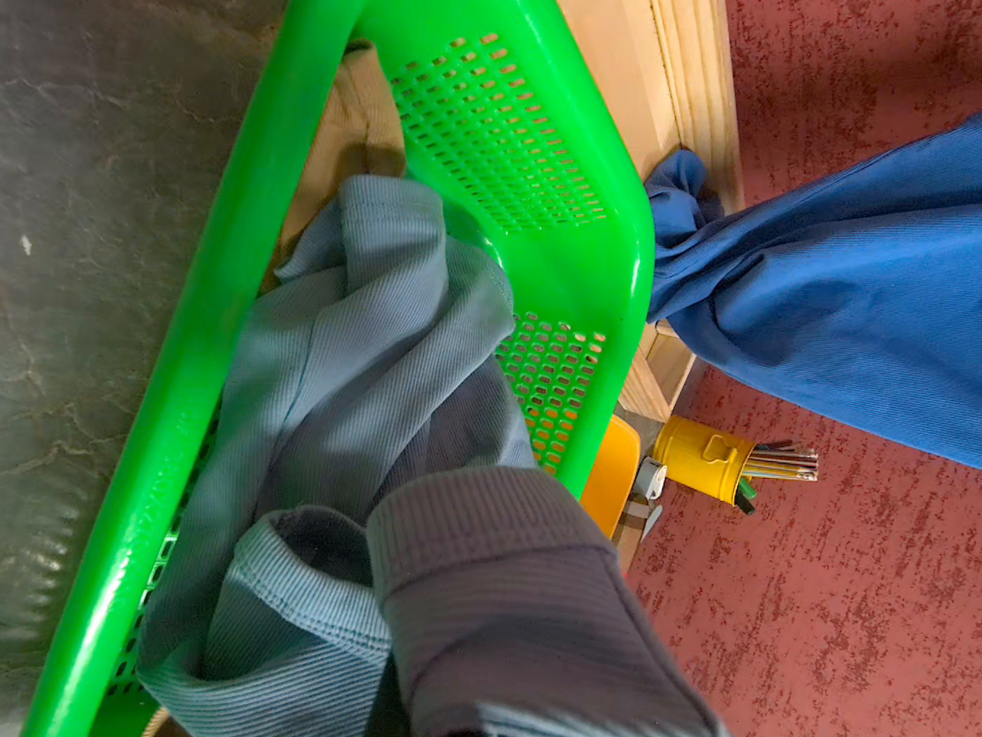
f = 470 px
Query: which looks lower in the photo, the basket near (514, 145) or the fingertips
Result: The fingertips
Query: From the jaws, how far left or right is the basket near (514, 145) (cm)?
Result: Right: 4.4 centimetres
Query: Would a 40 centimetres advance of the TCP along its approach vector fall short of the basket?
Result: No
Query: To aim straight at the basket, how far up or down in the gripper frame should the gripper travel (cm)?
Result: Up: 8.3 centimetres
